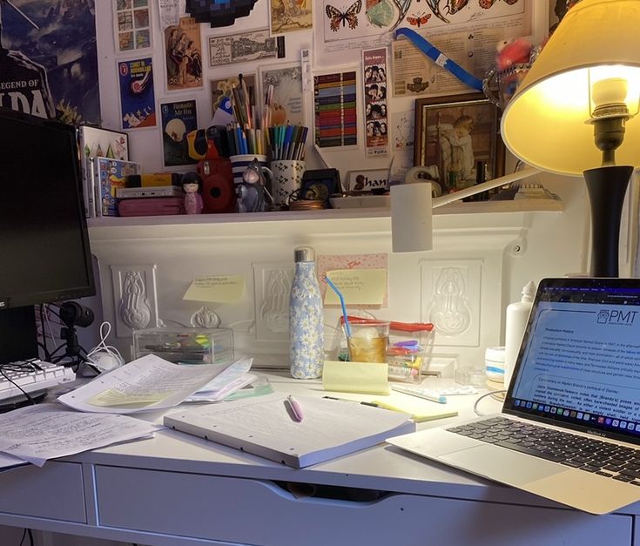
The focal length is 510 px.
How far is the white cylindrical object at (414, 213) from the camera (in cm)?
84.8
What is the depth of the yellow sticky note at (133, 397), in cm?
91.2
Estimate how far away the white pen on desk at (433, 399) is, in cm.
91.7
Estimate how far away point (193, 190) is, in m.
1.167
